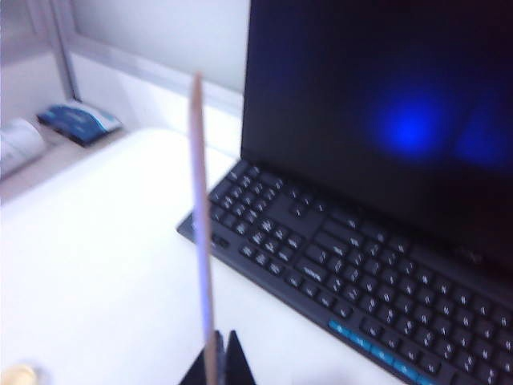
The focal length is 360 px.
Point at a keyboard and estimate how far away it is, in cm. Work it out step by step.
Pixel: (345, 266)
Endpoints: (331, 333), (400, 229)
Apparent span = sqrt((400 - 331)^2 + (333 - 229)^2) = 125 px
Physical span: about 14.3 cm
Depth = focal length * physical span / apparent span = 360 * 14.3 / 125 = 41.2 cm
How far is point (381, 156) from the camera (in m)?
0.365
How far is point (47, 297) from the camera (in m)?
0.383
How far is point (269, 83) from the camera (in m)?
0.395
